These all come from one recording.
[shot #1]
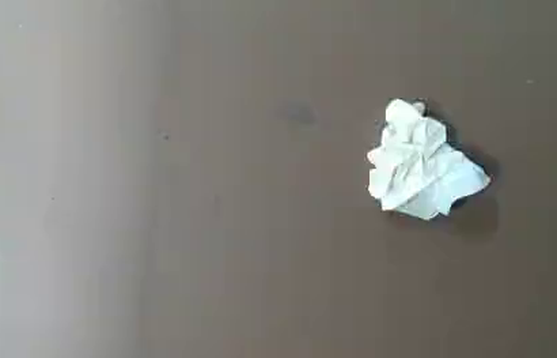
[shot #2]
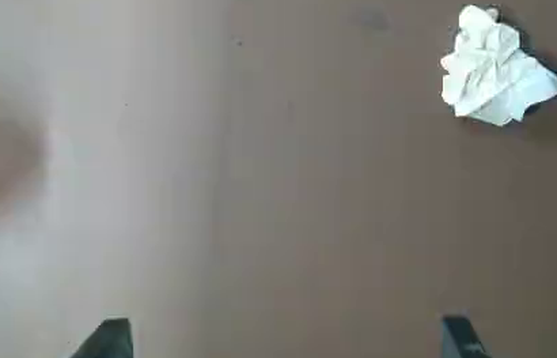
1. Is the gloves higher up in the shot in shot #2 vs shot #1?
Yes
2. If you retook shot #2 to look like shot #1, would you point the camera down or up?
Up
